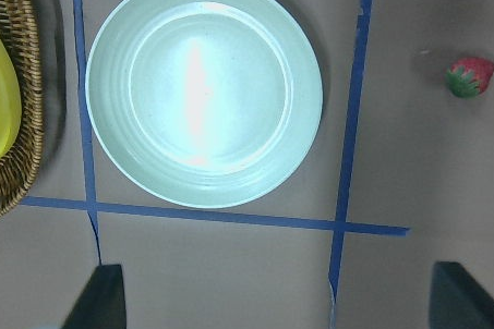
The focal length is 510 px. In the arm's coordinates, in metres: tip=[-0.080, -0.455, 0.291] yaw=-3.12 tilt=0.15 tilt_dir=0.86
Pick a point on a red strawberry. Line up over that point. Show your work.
Red strawberry: pixel (469, 75)
Where the gripper would land: (293, 93)
Gap right in the picture ≈ 0.132 m
Gap up in the picture ≈ 0.018 m
Picture right, in the arm's axes = (cos(yaw), sin(yaw)) = (cos(-3.12), sin(-3.12)) = (-1.000, -0.022)
Picture up, in the arm's axes = (-sin(yaw), cos(yaw)) = (0.022, -1.000)
Move = gap right × picture right + gap up × picture up = 0.132 × (-1.000, -0.022) + 0.018 × (0.022, -1.000) = (-0.132, -0.021) m
Goal = tip + move = (-0.080, -0.455) + (-0.132, -0.021) = (-0.212, -0.476) m
Distance to move = √((-0.132)² + (-0.021)²) = 0.134 m
Already lined up (within 0.02 m)? 0.134 ≥ 0.02, so no
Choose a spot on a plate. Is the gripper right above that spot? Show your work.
Plate: pixel (205, 95)
Where the gripper would land: (293, 93)
Gap right in the picture ≈ -0.075 m
Gap up in the picture ≈ -0.003 m
Picture right, in the arm's axes = (cos(yaw), sin(yaw)) = (cos(-3.12), sin(-3.12)) = (-1.000, -0.022)
Picture up, in the arm's axes = (-sin(yaw), cos(yaw)) = (0.022, -1.000)
Move = gap right × picture right + gap up × picture up = -0.075 × (-1.000, -0.022) + (-0.003) × (0.022, -1.000) = (0.075, 0.005) m
Goal = tip + move = (-0.080, -0.455) + (0.075, 0.005) = (-0.005, -0.450) m
Distance to move = √(0.075² + 0.005²) = 0.075 m
Lined up (within 0.02 m)? 0.075 ≥ 0.02, so no
